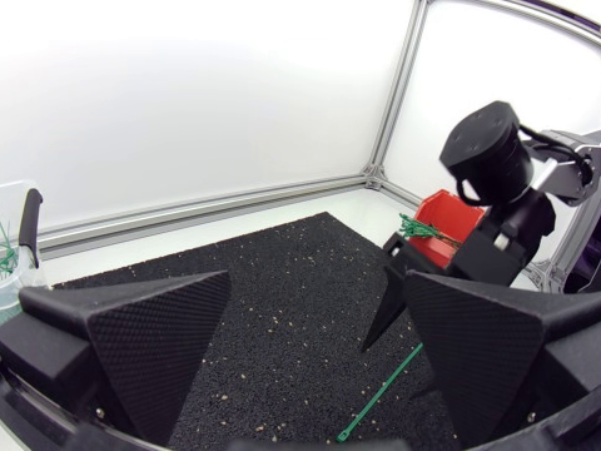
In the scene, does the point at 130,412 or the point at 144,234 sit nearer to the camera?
the point at 130,412

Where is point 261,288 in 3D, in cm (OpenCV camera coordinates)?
(-6.0, 9.6, 42.1)

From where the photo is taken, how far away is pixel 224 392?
26.2 cm

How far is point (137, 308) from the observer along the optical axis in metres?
0.056

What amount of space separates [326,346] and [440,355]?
298 millimetres

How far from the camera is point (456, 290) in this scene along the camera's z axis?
0.070 m

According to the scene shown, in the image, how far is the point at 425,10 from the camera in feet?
2.212

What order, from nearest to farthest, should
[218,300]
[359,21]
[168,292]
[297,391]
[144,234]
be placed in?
[168,292], [218,300], [297,391], [144,234], [359,21]

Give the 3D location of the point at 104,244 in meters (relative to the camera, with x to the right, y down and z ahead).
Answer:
(-0.342, 0.040, 0.411)

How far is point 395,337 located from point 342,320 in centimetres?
8.4

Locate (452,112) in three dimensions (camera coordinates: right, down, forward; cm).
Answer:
(47.3, -34.8, 74.2)

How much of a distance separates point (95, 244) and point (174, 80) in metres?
0.312

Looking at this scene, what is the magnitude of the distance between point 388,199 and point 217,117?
0.621m

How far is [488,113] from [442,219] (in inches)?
24.99

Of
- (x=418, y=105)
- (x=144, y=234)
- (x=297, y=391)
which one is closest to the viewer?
(x=297, y=391)

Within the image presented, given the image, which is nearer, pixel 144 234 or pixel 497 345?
pixel 497 345

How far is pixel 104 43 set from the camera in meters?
0.282

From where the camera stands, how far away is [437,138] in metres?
0.800

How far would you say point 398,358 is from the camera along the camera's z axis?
347 millimetres

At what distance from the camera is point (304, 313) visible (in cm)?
39.5

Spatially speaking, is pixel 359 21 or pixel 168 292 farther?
pixel 359 21

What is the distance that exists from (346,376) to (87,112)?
52.6cm

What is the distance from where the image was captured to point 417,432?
24.5 cm
